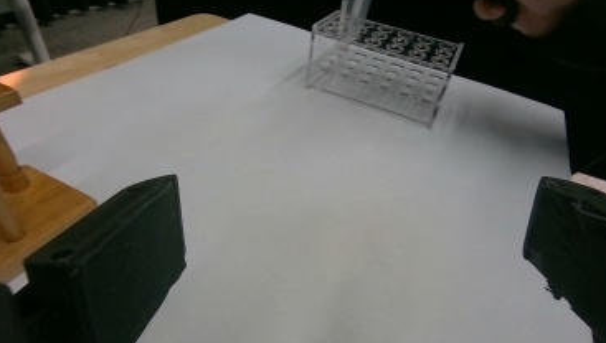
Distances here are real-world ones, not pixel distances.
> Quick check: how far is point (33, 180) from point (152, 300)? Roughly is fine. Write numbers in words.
two hundred thirty-eight millimetres
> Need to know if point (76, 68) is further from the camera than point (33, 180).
yes
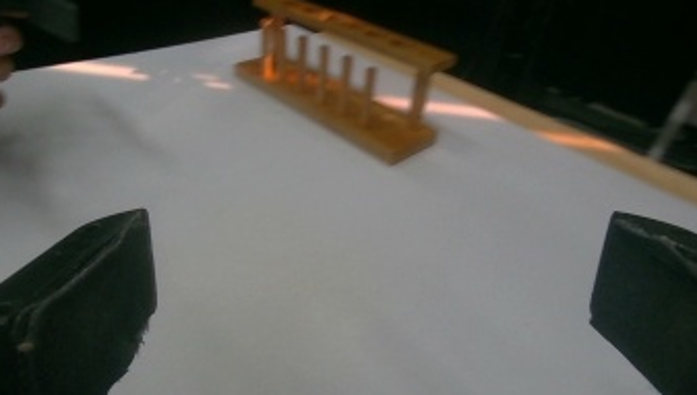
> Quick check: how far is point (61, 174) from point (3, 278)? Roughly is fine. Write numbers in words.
one hundred ten millimetres
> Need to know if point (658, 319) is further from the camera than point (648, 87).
no
